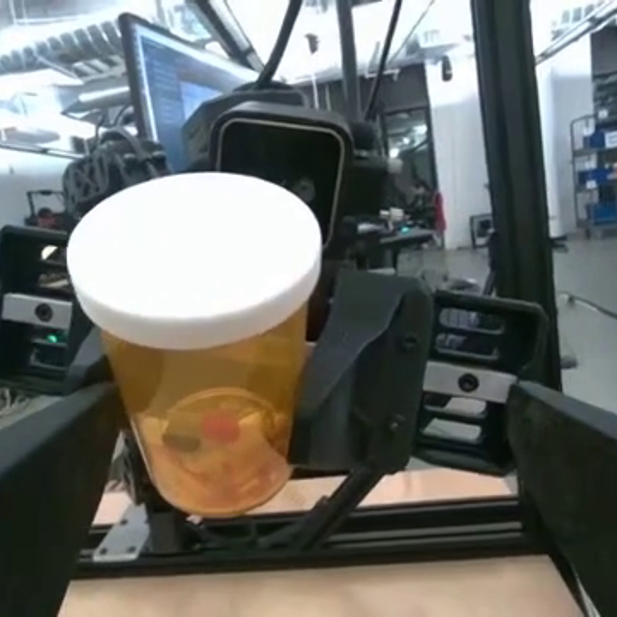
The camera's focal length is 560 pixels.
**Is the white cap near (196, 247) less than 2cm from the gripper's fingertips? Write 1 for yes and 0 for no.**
0

